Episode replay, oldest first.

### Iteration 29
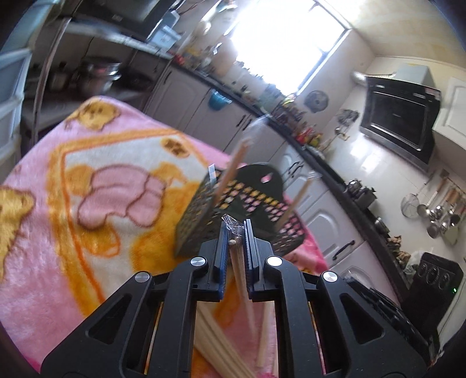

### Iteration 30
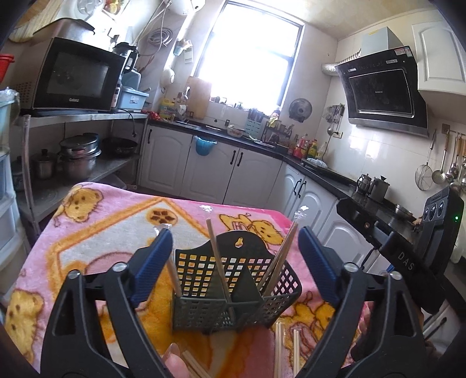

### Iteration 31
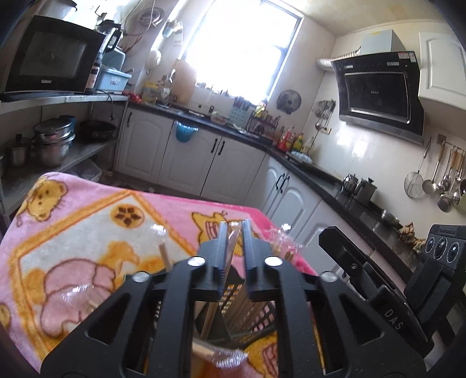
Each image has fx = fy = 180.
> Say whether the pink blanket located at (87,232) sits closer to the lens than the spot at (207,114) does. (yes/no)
yes
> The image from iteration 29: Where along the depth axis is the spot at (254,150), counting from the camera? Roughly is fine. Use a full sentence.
The camera is separated from the spot at (254,150) by 166cm.
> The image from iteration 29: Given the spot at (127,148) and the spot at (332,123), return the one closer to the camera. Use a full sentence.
Weighing the spot at (127,148) against the spot at (332,123) for camera distance, the nearer is the spot at (127,148).
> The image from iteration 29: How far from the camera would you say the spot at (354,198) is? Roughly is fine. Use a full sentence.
From the lens, the spot at (354,198) is about 112cm away.
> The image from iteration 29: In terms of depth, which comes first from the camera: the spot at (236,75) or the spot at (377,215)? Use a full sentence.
Depth-wise, of the spot at (236,75) and the spot at (377,215), the nearer is the spot at (377,215).
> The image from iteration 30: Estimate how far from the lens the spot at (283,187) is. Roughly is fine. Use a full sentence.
The scene depth at the spot at (283,187) is 150cm.
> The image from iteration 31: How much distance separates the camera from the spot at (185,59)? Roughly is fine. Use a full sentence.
Seen from the camera, the spot at (185,59) lies at a depth of 165cm.
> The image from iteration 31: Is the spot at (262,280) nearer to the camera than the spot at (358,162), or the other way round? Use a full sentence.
In the depth comparison of the spot at (358,162) and the spot at (262,280), the closer one is the spot at (262,280).
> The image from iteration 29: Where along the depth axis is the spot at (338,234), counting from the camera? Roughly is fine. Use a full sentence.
The camera's distance to the spot at (338,234) comes out to 71cm.
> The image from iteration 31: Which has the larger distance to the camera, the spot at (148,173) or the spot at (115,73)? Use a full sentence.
Ranking the spot at (148,173) and the spot at (115,73) by depth, the farther comes out as the spot at (148,173).
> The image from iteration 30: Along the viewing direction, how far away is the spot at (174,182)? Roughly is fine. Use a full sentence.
Along the camera's viewing axis, the spot at (174,182) is 159cm out.
